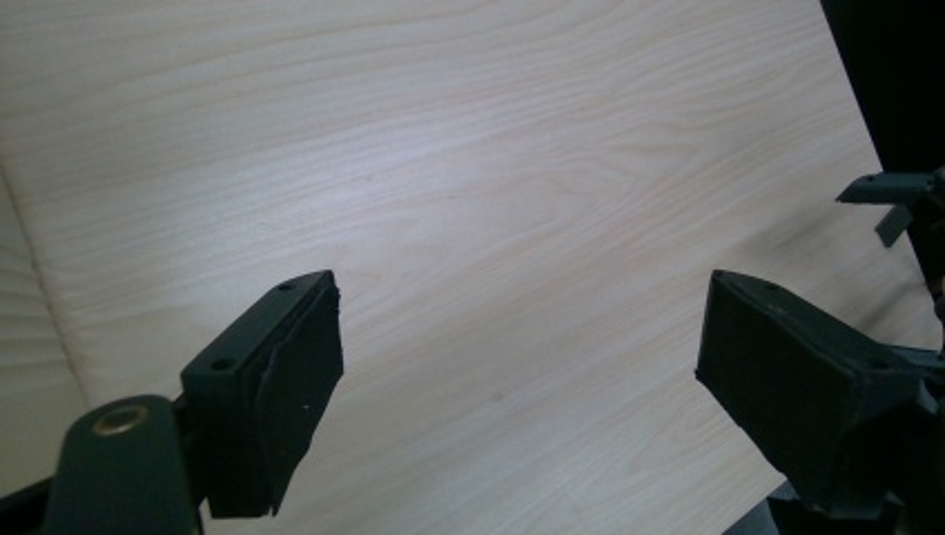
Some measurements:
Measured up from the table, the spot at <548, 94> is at 0 mm.
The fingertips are 150 mm off the table.
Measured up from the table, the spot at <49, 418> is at 35 mm.
